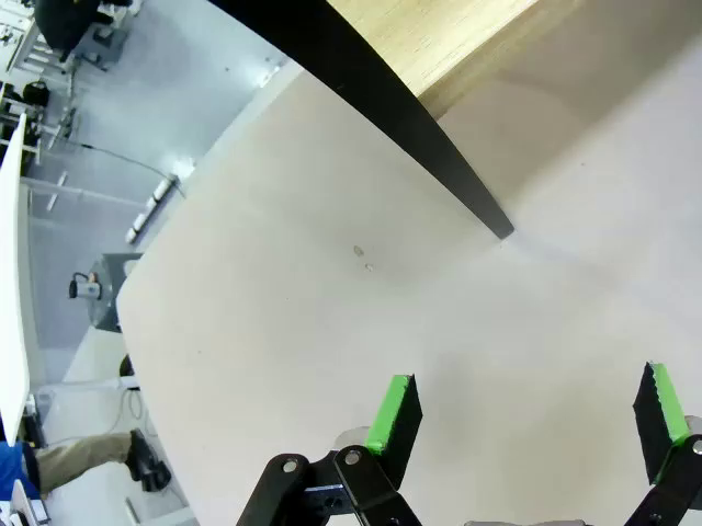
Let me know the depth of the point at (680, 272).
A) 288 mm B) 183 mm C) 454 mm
B

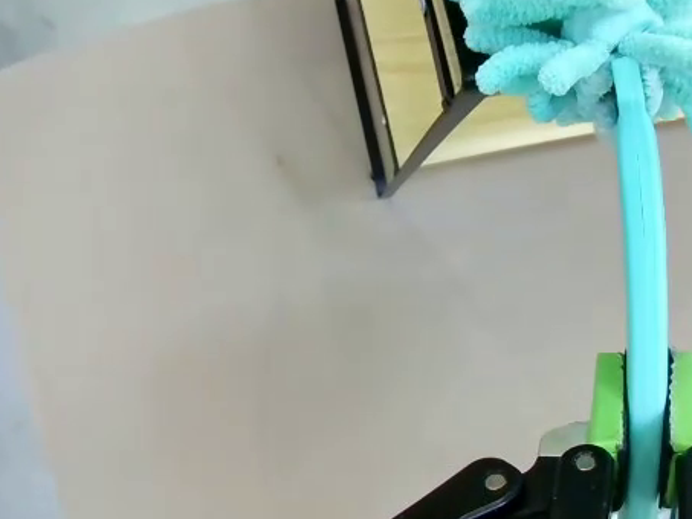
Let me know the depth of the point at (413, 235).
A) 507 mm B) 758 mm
A

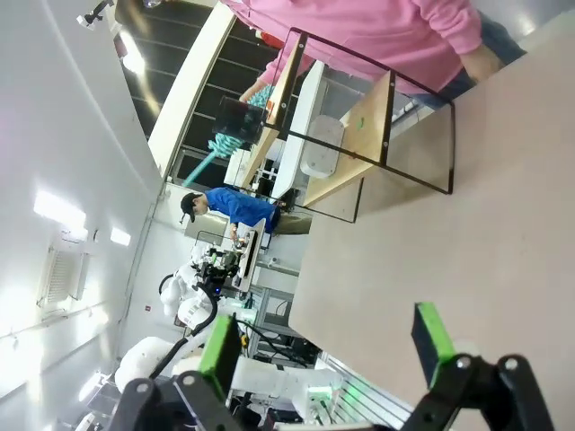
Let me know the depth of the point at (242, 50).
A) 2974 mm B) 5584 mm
B

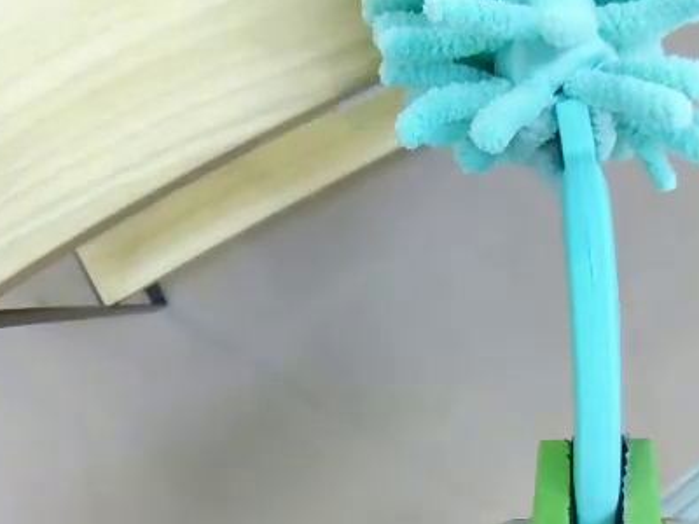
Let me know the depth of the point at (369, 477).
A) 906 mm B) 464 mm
B

